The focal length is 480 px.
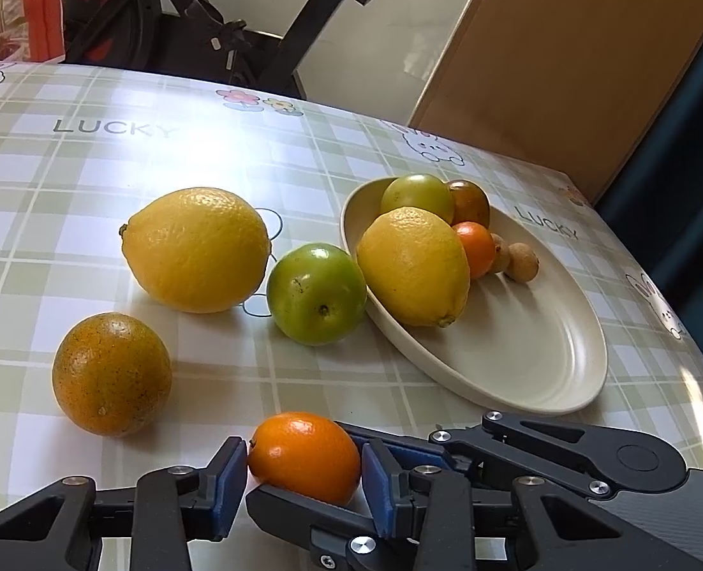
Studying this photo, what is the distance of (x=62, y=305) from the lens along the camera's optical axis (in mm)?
181

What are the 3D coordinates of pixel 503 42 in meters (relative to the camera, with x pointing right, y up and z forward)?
(0.212, 0.334, 0.569)

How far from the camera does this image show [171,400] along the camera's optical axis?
0.17m

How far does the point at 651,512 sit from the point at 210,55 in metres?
1.11

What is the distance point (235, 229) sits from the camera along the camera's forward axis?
0.597ft

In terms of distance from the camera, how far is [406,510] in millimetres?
97

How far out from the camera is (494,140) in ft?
2.17

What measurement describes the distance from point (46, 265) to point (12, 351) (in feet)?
0.17

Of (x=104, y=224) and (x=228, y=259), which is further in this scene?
(x=104, y=224)

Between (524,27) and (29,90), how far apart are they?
22.88 inches

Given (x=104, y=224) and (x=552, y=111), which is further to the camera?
(x=552, y=111)

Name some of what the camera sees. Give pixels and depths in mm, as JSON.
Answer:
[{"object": "lemon", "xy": [197, 251], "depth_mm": 175}, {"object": "brown board", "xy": [586, 34], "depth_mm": 528}, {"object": "green apple", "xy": [316, 293], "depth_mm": 197}, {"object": "small orange", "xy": [305, 458], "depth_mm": 134}, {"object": "exercise bike", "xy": [197, 14], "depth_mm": 729}, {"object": "cream plate", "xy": [535, 353], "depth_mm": 282}]

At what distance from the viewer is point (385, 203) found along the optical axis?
29.4 centimetres

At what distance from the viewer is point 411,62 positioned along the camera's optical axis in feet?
4.18

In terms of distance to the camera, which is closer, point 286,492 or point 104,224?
point 286,492

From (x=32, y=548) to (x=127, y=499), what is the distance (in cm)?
2.9

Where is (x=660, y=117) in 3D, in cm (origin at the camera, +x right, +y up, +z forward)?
(45.3, 25.4, 55.8)

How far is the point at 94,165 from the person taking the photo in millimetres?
258
